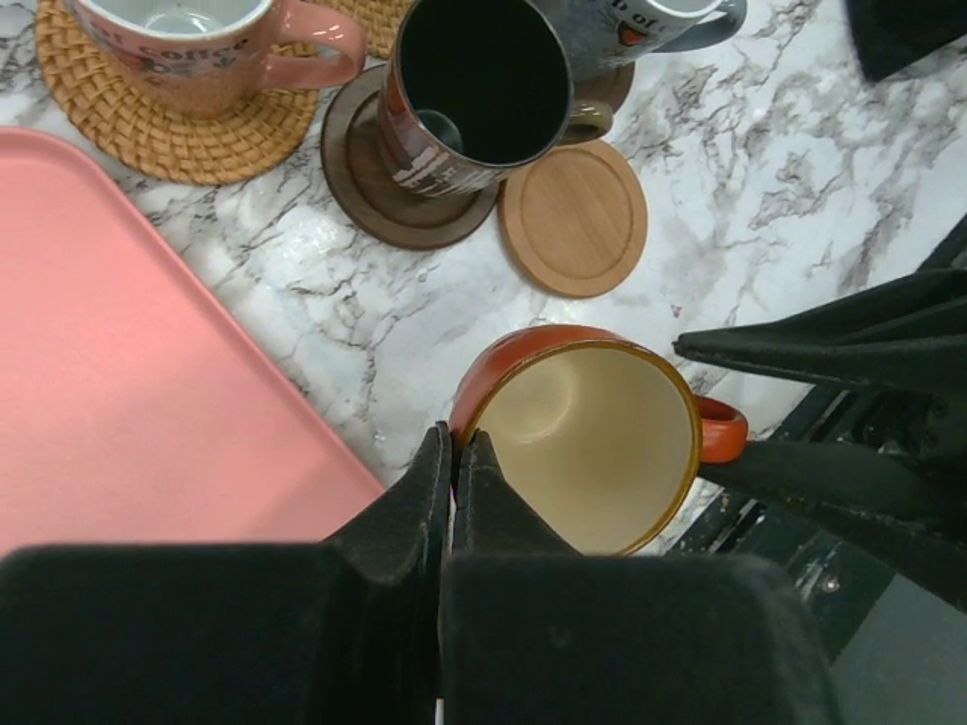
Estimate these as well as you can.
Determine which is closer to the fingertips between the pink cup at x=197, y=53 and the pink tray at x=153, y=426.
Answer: pink cup
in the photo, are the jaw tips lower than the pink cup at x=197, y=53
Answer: yes
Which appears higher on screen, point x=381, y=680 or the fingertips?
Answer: the fingertips
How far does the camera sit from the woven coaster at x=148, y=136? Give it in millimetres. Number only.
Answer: 242
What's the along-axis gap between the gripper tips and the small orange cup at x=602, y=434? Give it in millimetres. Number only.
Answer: 16
